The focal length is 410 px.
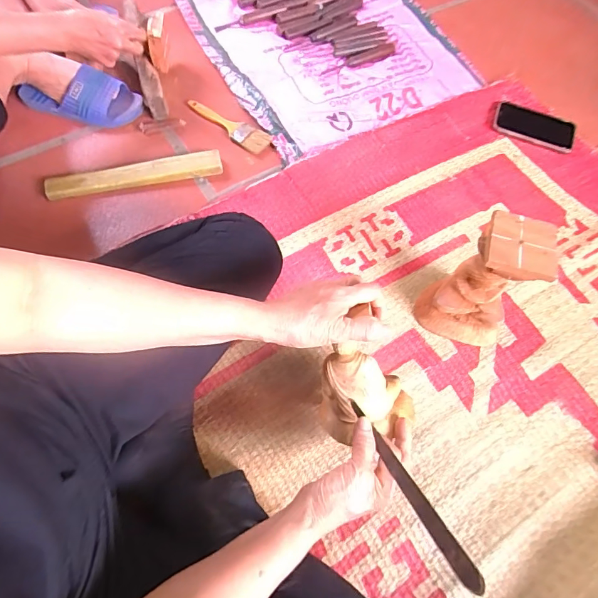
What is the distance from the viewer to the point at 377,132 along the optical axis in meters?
0.741

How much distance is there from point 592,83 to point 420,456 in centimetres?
80.4

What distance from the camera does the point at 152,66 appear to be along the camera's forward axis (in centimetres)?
75.6

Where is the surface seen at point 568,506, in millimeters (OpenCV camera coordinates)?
(334, 256, 509)

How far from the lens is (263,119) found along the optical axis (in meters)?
0.744

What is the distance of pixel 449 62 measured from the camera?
0.834 metres

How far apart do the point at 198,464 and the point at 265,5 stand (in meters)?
0.913

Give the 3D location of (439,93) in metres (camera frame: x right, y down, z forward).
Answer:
(0.269, -0.393, 0.788)

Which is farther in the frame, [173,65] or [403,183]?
[173,65]

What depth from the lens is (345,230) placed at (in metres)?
0.662

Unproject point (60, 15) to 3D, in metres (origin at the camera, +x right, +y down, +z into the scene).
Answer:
(-0.360, -0.429, 0.622)

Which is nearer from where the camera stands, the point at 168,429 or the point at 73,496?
the point at 73,496

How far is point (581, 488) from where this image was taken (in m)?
0.516

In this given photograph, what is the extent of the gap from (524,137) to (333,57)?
0.398 meters

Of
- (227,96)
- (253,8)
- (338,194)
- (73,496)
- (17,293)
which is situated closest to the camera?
(17,293)

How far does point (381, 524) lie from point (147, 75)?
0.807 metres

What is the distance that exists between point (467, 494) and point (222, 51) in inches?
35.25

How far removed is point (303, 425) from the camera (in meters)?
0.542

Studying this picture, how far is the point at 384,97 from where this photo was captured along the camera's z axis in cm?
78.1

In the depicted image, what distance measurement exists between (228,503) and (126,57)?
0.807 metres

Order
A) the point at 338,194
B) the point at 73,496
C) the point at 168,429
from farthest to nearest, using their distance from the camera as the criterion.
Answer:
the point at 338,194
the point at 168,429
the point at 73,496

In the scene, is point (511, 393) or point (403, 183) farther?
point (403, 183)

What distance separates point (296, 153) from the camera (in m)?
0.727
